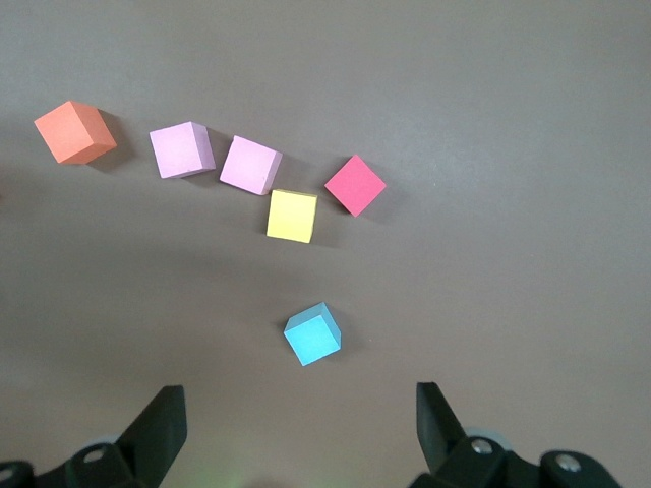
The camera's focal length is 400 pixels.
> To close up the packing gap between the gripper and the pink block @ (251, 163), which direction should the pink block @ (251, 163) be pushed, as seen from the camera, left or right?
right
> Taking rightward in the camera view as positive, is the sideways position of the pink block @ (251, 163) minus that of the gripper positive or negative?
negative
